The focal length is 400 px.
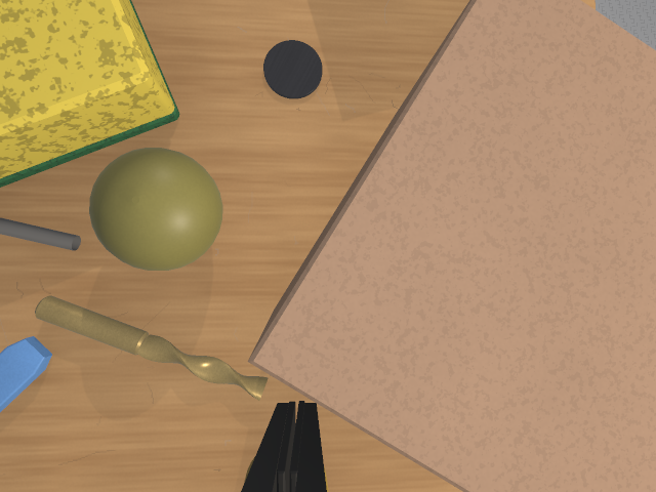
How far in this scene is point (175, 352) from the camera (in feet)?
0.496

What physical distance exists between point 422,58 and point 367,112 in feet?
0.114

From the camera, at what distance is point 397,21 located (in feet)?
0.572

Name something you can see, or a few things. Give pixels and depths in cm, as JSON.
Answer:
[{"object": "ball", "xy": [156, 209], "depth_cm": 12.1}, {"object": "box", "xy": [496, 263], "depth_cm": 7.5}, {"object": "sponge", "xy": [74, 82], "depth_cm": 12.6}, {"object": "coin", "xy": [292, 69], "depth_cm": 16.7}]

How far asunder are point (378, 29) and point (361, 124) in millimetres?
43

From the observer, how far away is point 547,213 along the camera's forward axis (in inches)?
3.02

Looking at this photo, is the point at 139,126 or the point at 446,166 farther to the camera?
the point at 139,126

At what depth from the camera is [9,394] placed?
0.146m

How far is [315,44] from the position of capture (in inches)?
6.73

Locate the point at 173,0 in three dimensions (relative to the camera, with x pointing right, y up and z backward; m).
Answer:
(-0.064, 0.102, -0.167)

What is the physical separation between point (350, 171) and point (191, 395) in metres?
0.111

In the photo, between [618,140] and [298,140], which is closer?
[618,140]

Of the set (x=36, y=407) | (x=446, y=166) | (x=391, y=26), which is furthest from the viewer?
(x=391, y=26)

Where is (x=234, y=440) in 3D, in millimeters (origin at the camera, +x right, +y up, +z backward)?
(-37, -77, -159)

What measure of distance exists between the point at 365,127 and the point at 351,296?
0.115 m

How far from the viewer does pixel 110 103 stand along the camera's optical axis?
0.133 m

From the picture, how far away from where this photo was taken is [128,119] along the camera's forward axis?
14.7cm

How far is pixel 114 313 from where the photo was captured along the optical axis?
6.23 inches
